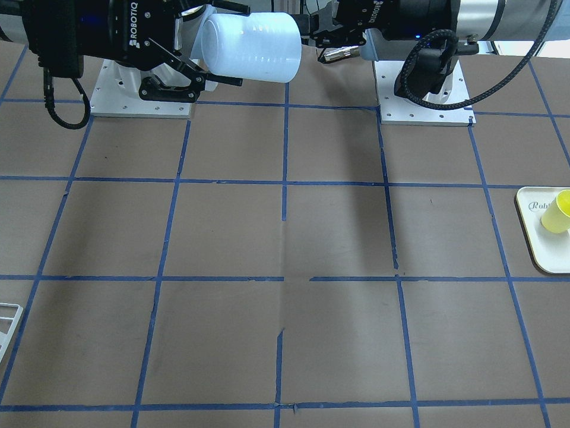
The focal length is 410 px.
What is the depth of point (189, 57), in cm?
43.6
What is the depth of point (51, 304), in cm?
80.2
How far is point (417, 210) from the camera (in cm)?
94.8
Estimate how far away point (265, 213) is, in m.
0.925
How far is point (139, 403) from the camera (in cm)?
72.5
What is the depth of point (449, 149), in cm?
104.0
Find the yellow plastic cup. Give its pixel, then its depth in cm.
(569, 207), 92.0 cm
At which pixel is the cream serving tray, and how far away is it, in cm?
(566, 252), 90.7 cm
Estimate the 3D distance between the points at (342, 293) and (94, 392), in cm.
48.4
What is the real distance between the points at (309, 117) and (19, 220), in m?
0.700
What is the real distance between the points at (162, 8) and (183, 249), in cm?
56.1
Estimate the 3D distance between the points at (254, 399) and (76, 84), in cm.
92.6
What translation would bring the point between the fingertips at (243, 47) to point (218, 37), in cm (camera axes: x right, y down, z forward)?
-1.8, 0.4, -3.5
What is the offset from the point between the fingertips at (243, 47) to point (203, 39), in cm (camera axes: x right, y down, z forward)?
-4.1, -0.6, -0.7
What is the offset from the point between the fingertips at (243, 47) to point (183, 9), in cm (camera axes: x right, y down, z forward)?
-5.2, -2.1, -3.8
